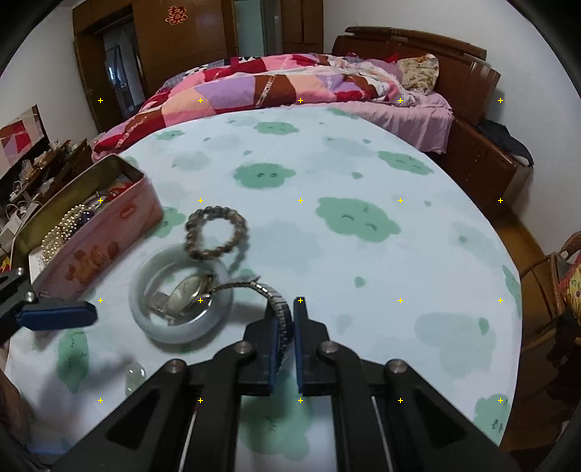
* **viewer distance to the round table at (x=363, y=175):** 21.0 cm.
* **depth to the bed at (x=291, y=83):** 79.0 cm.
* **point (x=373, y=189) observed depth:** 19.6 cm.
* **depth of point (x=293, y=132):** 27.7 cm.
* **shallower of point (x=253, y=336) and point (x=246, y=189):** Point (x=253, y=336).
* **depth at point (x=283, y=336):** 10.0 cm.
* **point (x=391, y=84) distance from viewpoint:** 85.2 cm.
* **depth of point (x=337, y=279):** 14.2 cm.
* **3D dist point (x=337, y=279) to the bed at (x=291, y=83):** 98.7 cm.
